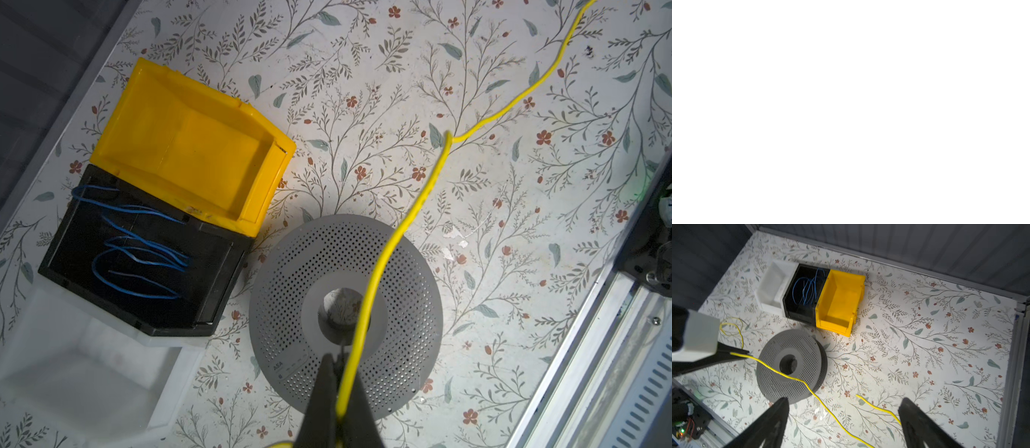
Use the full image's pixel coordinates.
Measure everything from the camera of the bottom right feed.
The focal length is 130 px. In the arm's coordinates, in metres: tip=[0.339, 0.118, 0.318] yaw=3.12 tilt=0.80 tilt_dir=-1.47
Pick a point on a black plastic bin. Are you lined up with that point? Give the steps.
Black plastic bin: pixel (798, 314)
Spot straight below the gripper: (856, 384)
Offset right in the picture: about -0.188 m
Offset up in the picture: about 0.209 m
Picture right, in the arm's axes = (cos(yaw), sin(yaw)) = (cos(3.12), sin(3.12)) = (-1.000, 0.022)
Picture up, in the arm's axes = (-sin(yaw), cos(yaw)) = (-0.022, -1.000)
Move = offset right * picture right + offset up * picture up = -0.188 * (-1.000, 0.022) + 0.209 * (-0.022, -1.000) = (0.183, -0.213) m
Target = tip + move = (0.339, 0.118) + (0.183, -0.213) = (0.522, -0.095) m
Length of the move = sqrt(0.183^2 + (-0.213)^2) = 0.281 m
Lined up (within 0.02 m)? 0.281 >= 0.02, so no
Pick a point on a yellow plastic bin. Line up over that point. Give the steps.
Yellow plastic bin: pixel (840, 301)
Spot straight below the gripper: (856, 384)
Offset right in the picture: about -0.049 m
Offset up in the picture: about 0.269 m
Picture right, in the arm's axes = (cos(yaw), sin(yaw)) = (cos(3.12), sin(3.12)) = (-1.000, 0.022)
Picture up, in the arm's axes = (-sin(yaw), cos(yaw)) = (-0.022, -1.000)
Move = offset right * picture right + offset up * picture up = -0.049 * (-1.000, 0.022) + 0.269 * (-0.022, -1.000) = (0.043, -0.270) m
Target = tip + move = (0.339, 0.118) + (0.043, -0.270) = (0.382, -0.152) m
Length of the move = sqrt(0.043^2 + (-0.270)^2) = 0.273 m
Lined up before the move (within 0.02 m)? 0.273 >= 0.02, so no
